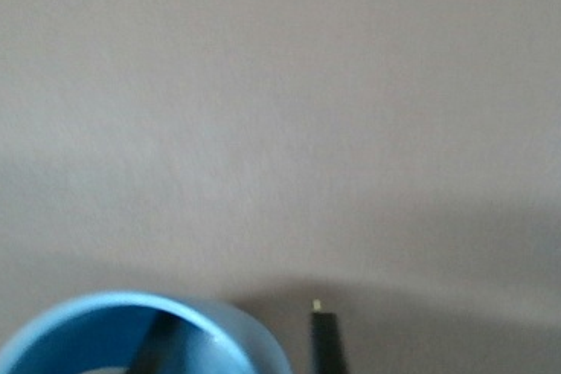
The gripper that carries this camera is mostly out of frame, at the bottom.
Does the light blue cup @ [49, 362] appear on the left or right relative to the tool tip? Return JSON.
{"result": "left"}

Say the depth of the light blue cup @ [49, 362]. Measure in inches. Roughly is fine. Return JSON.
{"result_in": 7}

